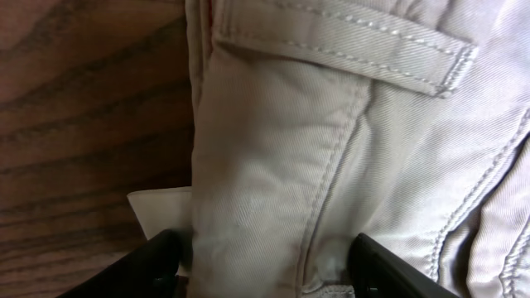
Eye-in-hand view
Q1. Q: lateral offset of the small white tag at (161, 210) from the end effector's fingertips.
A1. About 3.4 cm left.

Q2. Where along the depth axis is the small white tag at (161, 210), counting from the camera?
A2. The camera is 9.0 cm from the small white tag at (161, 210).

Q3. need to line up on the waistband fabric at (265, 165), how much each way
A3. Adjust 0.1 cm right and 3.6 cm up.

